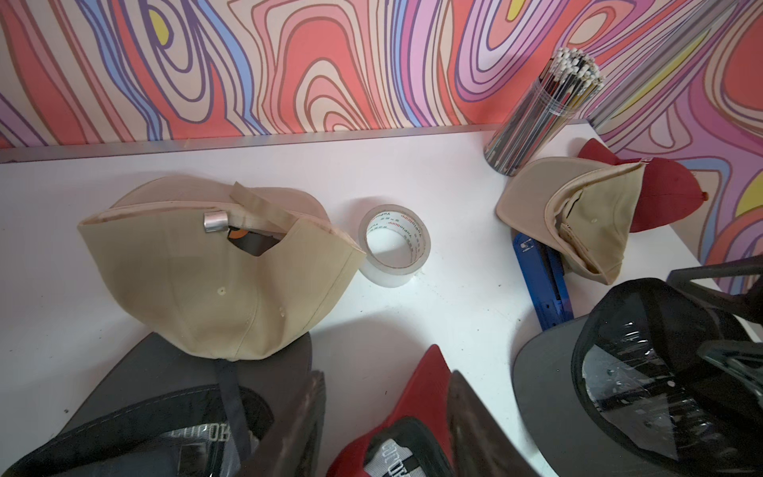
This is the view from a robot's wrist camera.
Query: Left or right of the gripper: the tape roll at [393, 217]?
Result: I'd say right.
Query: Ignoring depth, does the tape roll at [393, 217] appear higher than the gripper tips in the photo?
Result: Yes.
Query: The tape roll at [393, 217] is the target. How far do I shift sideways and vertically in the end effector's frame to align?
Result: Move 1.5 cm right and 6.2 cm down.
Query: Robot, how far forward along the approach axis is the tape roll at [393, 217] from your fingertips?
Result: 28.4 cm.
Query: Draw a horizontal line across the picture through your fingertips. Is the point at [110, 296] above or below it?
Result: In the picture, the point at [110, 296] is above the fingertips.
